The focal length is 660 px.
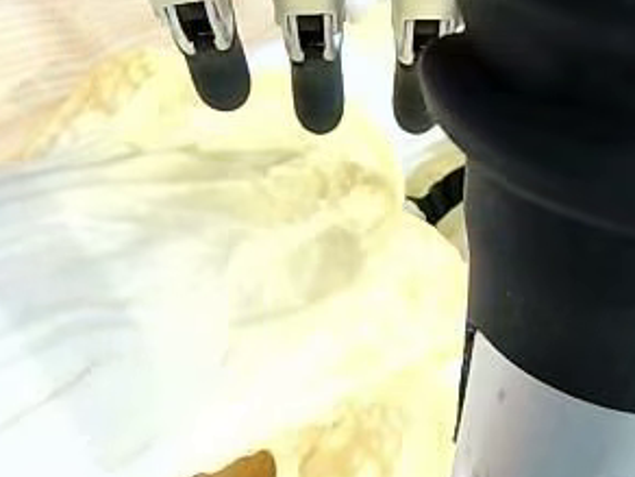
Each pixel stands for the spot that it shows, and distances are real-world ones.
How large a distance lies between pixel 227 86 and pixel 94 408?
8.9cm

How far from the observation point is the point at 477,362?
72mm

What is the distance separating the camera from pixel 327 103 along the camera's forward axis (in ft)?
0.61

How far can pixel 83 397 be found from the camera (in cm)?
11.2

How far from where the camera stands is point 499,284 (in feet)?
0.21

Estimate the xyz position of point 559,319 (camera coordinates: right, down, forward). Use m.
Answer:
(0.023, 0.008, 0.060)

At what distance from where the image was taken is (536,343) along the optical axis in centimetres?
6.3

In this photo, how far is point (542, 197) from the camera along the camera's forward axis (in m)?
0.06

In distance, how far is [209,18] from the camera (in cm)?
15.3

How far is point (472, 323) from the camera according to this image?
0.07 metres

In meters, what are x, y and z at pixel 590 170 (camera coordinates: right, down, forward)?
(0.022, -0.005, 0.051)

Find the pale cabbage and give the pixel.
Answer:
[1,373]
